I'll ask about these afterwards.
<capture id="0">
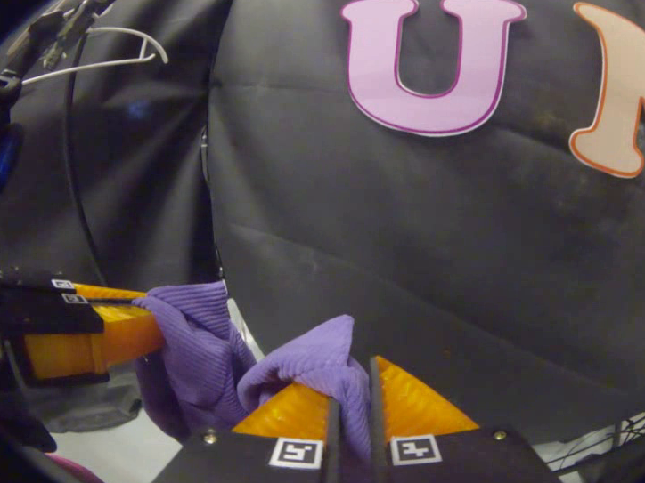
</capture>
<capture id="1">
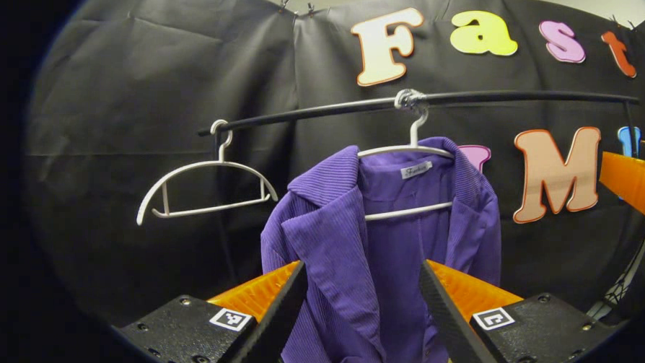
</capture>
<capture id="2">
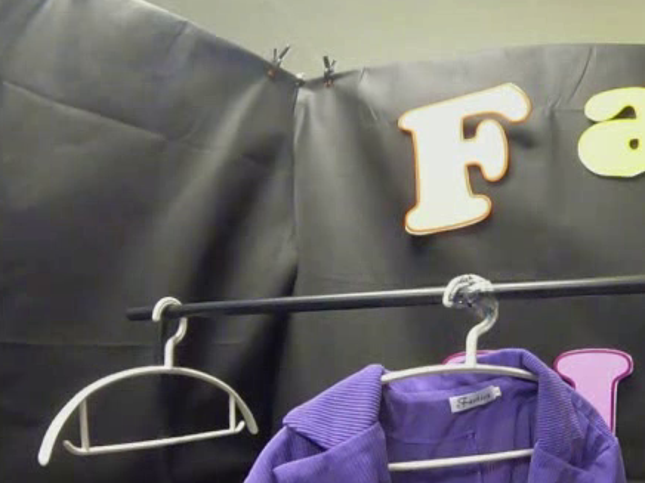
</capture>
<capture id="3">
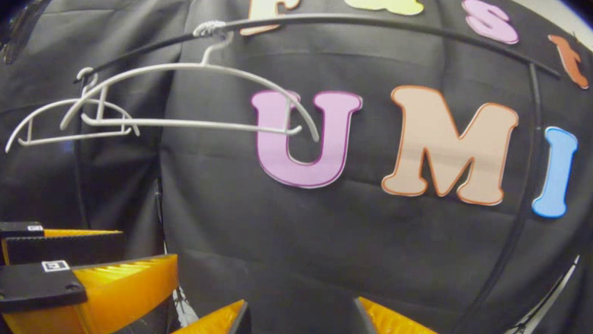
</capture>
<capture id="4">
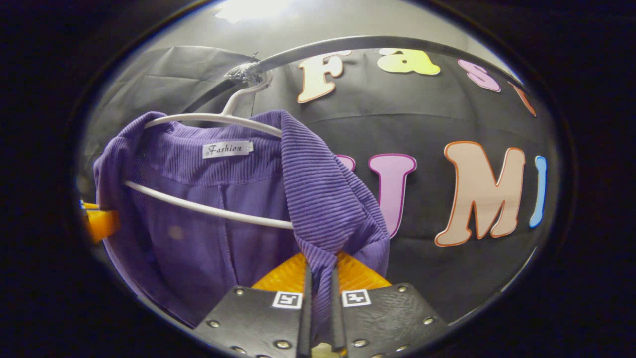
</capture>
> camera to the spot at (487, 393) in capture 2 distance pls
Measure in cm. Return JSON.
{"result_cm": 36.7}
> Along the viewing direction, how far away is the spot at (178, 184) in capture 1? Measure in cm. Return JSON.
{"result_cm": 46.0}
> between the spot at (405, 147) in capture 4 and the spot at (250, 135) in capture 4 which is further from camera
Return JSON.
{"result": "spot at (405, 147) in capture 4"}
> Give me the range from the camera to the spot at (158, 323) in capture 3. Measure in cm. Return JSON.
{"result_cm": 70.0}
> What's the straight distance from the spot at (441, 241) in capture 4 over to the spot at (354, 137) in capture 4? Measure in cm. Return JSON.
{"result_cm": 40.8}
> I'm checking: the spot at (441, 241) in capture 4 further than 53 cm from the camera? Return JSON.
{"result": false}
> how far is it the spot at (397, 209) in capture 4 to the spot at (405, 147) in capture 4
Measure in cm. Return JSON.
{"result_cm": 18.1}
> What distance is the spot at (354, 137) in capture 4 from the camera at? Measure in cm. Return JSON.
{"result_cm": 43.0}
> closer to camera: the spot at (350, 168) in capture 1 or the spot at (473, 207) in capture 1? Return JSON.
{"result": "spot at (350, 168) in capture 1"}
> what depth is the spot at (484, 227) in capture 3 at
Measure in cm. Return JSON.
{"result_cm": 49.4}
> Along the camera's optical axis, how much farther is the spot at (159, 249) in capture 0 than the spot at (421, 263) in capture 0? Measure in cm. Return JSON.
{"result_cm": 22.0}
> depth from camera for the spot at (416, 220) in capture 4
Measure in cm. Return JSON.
{"result_cm": 33.7}
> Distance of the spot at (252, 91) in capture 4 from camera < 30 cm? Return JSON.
{"result": true}
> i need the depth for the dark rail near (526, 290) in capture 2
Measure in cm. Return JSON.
{"result_cm": 36.7}
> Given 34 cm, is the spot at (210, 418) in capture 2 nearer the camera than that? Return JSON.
{"result": false}
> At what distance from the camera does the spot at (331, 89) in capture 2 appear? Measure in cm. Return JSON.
{"result_cm": 114.9}
